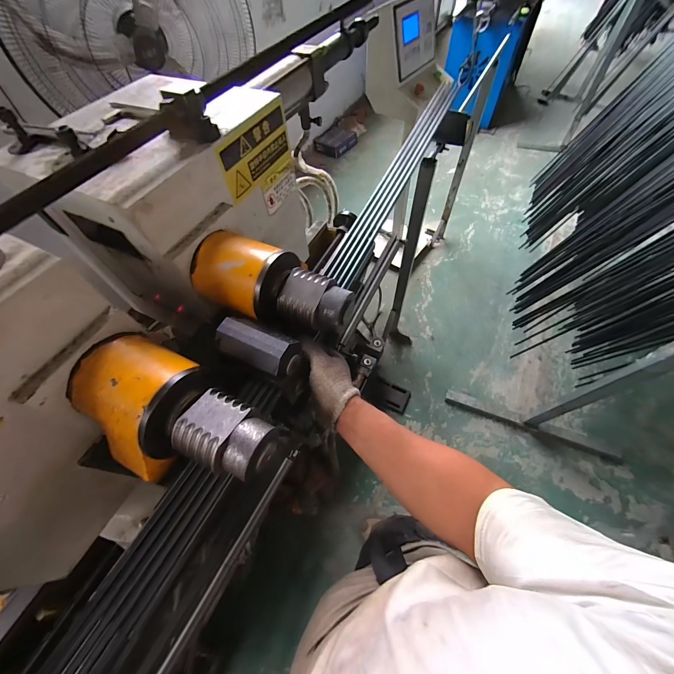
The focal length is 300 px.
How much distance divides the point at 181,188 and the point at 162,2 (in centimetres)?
111.7

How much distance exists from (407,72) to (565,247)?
3.429 ft

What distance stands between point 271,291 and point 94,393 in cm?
25.7

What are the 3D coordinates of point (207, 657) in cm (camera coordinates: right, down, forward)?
(-46.5, 115.1, 106.6)

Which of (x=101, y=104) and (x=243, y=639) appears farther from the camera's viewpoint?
(x=243, y=639)

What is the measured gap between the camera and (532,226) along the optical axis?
1662 mm

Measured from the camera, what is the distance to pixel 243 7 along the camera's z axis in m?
1.097

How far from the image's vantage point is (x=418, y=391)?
5.266ft

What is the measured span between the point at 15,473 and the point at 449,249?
7.539 ft

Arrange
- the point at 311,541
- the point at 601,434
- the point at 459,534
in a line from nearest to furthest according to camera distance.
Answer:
the point at 459,534
the point at 311,541
the point at 601,434

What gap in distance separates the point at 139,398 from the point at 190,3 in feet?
4.693

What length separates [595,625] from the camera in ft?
0.569

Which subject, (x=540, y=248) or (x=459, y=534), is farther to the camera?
(x=540, y=248)

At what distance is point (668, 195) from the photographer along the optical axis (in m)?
0.954

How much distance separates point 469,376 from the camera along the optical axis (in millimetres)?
1625

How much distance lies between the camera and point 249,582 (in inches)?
45.91

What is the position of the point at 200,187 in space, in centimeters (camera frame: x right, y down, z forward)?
(-22.0, -24.1, 47.9)

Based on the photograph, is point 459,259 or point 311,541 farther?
point 459,259

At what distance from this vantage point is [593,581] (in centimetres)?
19.4

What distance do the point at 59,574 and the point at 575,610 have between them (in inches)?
28.44

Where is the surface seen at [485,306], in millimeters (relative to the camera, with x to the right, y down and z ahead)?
(960, -200, 1922)

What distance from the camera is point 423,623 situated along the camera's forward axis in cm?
23.8

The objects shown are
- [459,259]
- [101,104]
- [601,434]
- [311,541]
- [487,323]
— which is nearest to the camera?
[101,104]
